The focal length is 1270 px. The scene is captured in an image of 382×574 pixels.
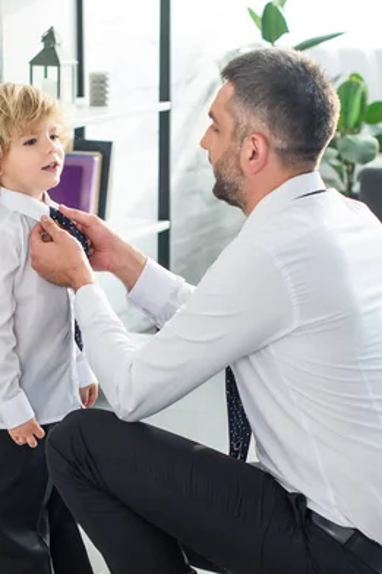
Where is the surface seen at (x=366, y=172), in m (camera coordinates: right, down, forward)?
(0.62, -0.40, 4.48)

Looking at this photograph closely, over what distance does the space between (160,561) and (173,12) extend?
9.18 feet

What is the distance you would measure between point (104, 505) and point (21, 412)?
10.9 inches

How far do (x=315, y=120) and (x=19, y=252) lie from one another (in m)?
0.59

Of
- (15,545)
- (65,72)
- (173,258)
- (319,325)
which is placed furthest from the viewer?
(173,258)

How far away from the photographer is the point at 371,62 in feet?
17.5

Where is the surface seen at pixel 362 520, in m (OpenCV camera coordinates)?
(0.26, 0.35, 1.90)

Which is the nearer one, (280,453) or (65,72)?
(280,453)

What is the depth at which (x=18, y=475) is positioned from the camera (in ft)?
7.42

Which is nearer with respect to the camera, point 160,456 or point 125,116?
point 160,456

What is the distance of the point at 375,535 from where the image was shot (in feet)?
6.23

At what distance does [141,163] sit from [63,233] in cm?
212

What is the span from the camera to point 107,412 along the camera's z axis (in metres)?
2.02

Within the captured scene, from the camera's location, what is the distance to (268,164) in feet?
6.50

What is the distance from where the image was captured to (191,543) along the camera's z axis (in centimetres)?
198

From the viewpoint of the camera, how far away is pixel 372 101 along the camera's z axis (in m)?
5.35

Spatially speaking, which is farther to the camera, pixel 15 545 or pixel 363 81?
pixel 363 81

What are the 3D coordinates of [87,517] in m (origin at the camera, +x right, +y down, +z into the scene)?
(-0.17, 0.37, 2.01)

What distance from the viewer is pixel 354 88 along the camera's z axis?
4.86m

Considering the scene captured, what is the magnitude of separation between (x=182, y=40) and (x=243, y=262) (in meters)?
2.79

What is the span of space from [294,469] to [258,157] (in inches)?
19.1

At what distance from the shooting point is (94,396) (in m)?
2.45

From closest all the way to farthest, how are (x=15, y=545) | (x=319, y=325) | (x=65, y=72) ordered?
1. (x=319, y=325)
2. (x=15, y=545)
3. (x=65, y=72)
